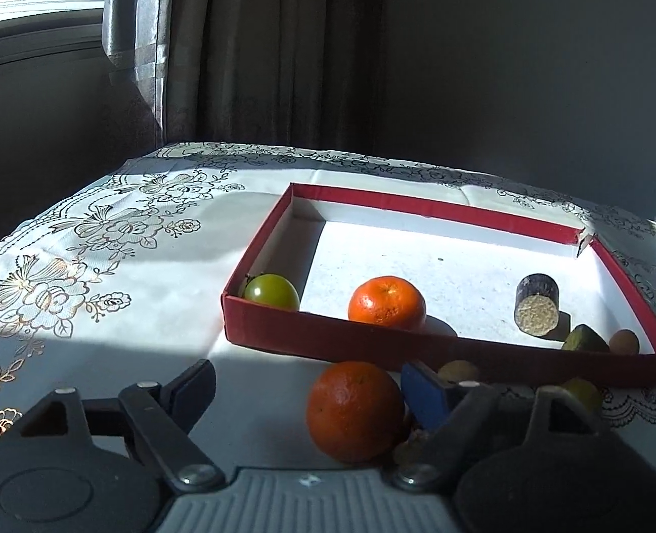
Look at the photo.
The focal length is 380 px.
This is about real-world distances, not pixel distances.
straight-line distance the spot at (537, 277) to the spot at (311, 232) = 19.1 cm
further back: the spot at (150, 289) or the spot at (503, 106) = the spot at (503, 106)
closer: the spot at (516, 196) or the spot at (537, 277) = the spot at (537, 277)
the spot at (510, 135) z distance from camera = 109.4 cm
measured depth of the spot at (311, 232) = 32.9 cm
depth of the spot at (302, 373) = 19.4 cm
the spot at (302, 373) ↔ the spot at (150, 289) distance = 12.6 cm
